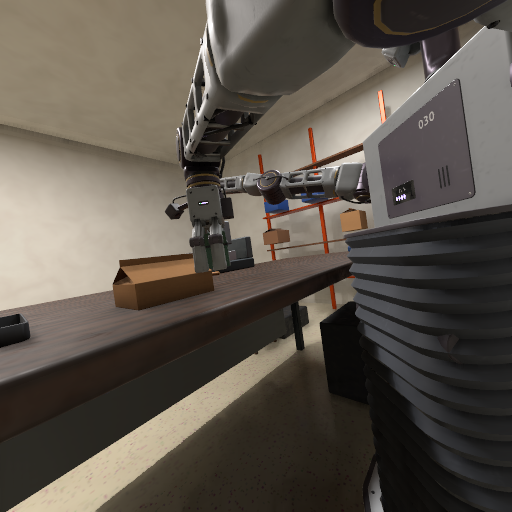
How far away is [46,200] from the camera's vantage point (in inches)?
120.29

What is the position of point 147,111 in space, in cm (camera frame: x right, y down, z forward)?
(-142.3, -189.5, 295.1)

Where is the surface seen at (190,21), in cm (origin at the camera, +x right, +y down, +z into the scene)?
(-56.1, -201.0, 192.8)

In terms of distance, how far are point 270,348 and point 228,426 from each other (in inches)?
38.85

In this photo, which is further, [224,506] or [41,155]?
[41,155]

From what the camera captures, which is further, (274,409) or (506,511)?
(274,409)

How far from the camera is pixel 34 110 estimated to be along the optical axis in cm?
267.0

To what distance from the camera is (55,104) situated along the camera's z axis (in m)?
2.624

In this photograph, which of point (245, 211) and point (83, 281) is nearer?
point (83, 281)

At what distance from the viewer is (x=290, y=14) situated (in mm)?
119

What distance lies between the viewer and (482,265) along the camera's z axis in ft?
1.006

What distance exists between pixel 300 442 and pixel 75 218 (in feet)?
12.681

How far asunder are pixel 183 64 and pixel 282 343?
304.4 cm

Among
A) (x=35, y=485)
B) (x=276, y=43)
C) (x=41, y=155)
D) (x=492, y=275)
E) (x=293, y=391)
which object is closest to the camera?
(x=276, y=43)

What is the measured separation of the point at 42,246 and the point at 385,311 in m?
4.003

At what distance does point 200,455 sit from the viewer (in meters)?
1.086

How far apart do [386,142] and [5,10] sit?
290.9 cm

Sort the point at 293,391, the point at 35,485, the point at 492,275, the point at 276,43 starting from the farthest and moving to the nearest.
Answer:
the point at 293,391, the point at 35,485, the point at 492,275, the point at 276,43

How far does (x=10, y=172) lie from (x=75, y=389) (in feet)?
13.417

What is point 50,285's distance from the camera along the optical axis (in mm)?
3000

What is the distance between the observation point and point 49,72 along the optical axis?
7.268 feet

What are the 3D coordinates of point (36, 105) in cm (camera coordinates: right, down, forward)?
(-253.6, -173.9, 260.0)

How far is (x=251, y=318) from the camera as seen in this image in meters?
0.399
